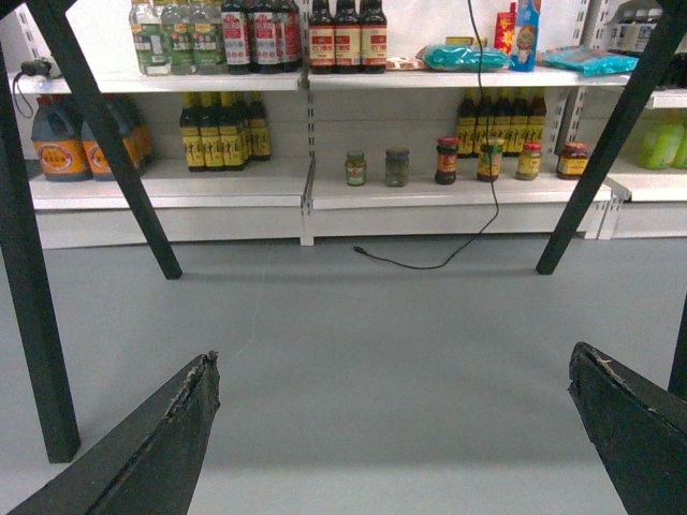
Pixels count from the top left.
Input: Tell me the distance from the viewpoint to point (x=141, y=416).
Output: 0.08 metres
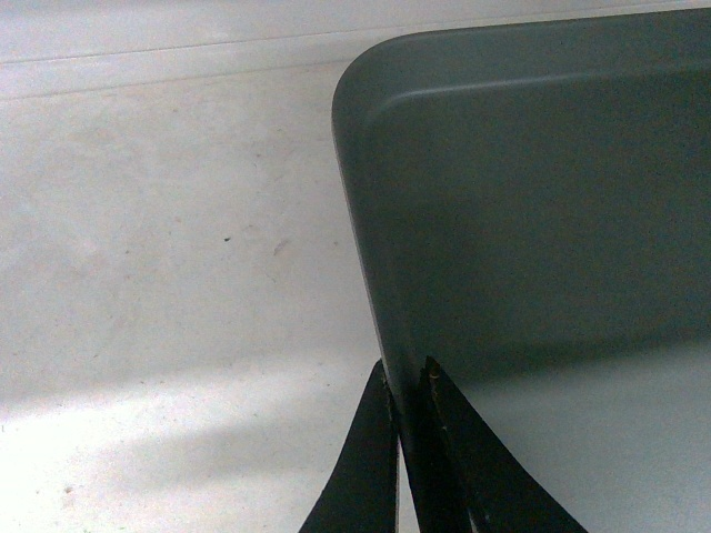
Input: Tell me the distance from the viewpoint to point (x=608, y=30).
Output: 0.16 metres
